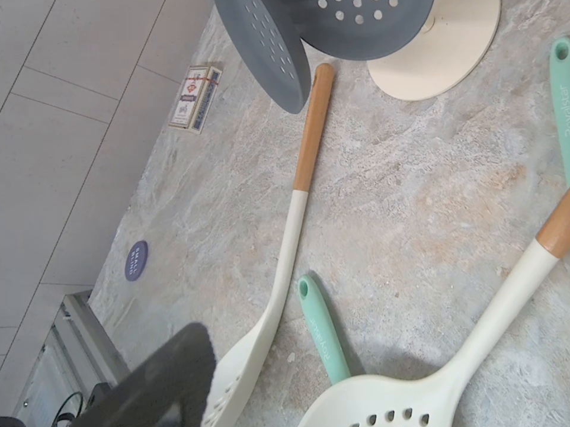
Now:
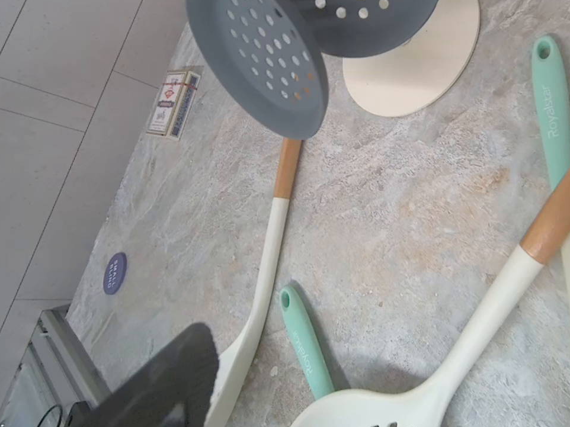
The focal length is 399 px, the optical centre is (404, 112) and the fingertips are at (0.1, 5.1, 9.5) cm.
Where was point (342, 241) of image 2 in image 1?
[360, 234]
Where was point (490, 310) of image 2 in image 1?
[505, 303]
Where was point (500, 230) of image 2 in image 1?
[516, 225]
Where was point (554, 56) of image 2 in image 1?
out of view
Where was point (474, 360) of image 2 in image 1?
[489, 351]
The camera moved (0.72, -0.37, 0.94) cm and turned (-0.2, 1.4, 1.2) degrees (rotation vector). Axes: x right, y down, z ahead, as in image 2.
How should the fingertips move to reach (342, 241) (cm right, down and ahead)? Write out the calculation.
Same point in image 1: (360, 234)
Lens distortion: small, but non-square pixels can throw off triangulation
Depth by eye ≈ 33.9 cm
Right of the camera ≈ -5.3 cm
Down from the camera ≈ 10.2 cm
From the fingertips = (right, down, depth) - fingertips = (-5.3, 10.2, 33.9) - (0.1, 5.1, 9.5) = (-5.4, 5.1, 24.4) cm
Between the fingers? no
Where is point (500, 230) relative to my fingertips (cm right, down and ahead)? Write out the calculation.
Same point in image 1: (516, 225)
Lens distortion: small
With the camera's turn undone = (516, 225) rotated by (0.2, -1.4, -1.2) degrees = (508, 221)
Disparity in y = 221 - 230 = -9 px, too small to triangulate
Depth by eye ≈ 26.9 cm
Right of the camera ≈ 6.4 cm
Down from the camera ≈ 7.4 cm
From the fingertips = (right, down, depth) - fingertips = (6.4, 7.4, 26.9) - (0.1, 5.1, 9.5) = (6.3, 2.3, 17.4) cm
Between the fingers? no
